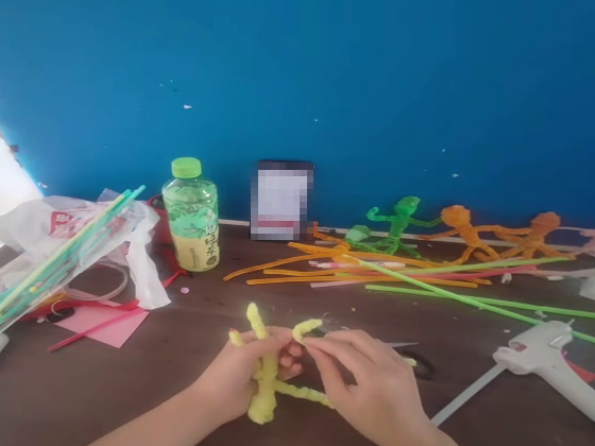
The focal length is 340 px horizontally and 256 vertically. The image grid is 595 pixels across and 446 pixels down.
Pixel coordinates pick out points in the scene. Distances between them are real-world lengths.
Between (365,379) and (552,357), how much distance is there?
0.24 metres

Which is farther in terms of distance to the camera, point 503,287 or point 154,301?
point 503,287

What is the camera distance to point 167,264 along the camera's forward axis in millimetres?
456

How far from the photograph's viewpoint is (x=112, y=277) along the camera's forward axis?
0.42 meters

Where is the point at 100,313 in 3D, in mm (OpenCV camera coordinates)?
(-238, 148, 367)

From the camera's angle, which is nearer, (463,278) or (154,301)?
(154,301)

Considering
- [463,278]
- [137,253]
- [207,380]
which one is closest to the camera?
[207,380]

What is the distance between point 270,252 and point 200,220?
17.3 cm

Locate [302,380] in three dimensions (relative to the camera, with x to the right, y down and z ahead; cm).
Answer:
(0.4, 19.8, 32.1)

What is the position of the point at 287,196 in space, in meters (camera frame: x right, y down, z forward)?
(-0.016, -0.048, 0.478)

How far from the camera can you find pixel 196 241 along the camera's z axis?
1.321 feet

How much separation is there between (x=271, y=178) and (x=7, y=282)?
394 millimetres

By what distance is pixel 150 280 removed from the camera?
356 mm

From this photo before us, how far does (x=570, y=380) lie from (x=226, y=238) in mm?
421

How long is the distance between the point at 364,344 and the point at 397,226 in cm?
28.9

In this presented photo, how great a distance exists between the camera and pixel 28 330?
335 millimetres

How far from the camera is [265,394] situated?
294 mm

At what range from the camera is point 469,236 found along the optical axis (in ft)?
1.78

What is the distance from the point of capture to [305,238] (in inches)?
21.29

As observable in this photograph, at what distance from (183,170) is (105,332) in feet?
0.87

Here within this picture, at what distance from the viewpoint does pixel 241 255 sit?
0.50 m

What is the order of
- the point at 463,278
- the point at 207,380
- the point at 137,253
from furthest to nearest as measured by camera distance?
the point at 463,278 > the point at 137,253 > the point at 207,380
